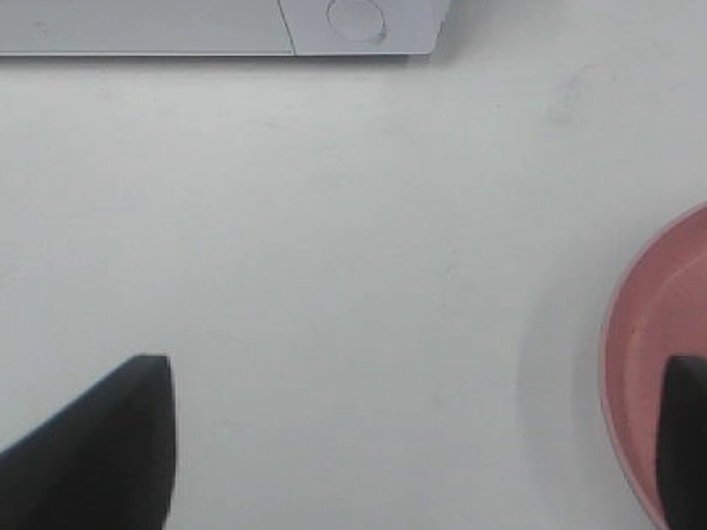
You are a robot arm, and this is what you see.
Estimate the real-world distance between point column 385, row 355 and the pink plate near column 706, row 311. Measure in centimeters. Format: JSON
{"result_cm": 15}
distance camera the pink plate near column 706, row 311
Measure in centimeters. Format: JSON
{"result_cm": 39}
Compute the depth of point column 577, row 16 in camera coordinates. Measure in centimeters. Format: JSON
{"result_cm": 54}
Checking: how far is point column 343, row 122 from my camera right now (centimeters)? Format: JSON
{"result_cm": 52}
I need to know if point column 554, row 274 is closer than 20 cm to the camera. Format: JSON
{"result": false}
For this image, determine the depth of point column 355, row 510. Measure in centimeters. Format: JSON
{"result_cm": 37}
